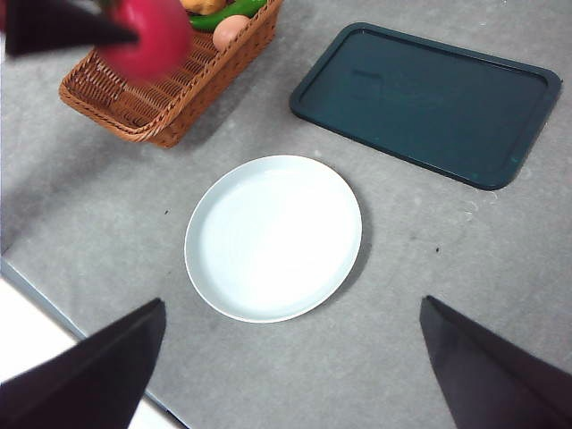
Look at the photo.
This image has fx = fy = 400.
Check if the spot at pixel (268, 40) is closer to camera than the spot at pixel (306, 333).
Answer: no
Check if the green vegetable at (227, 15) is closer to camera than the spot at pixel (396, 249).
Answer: no
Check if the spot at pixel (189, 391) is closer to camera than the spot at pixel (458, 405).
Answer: no
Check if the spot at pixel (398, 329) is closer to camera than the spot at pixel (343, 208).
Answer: yes
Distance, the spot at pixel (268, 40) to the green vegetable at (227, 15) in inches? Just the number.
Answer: 2.5
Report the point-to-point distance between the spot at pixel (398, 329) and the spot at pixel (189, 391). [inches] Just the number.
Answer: 7.7
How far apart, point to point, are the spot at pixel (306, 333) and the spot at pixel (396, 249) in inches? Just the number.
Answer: 4.6
